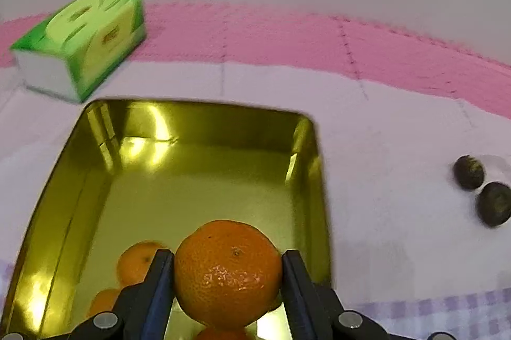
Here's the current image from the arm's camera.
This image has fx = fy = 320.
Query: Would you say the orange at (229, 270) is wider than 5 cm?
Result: no
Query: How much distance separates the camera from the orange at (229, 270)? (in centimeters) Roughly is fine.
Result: ~10 cm
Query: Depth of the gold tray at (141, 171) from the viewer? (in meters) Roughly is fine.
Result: ~0.25 m
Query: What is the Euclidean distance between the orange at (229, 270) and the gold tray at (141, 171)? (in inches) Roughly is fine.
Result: ~7 in
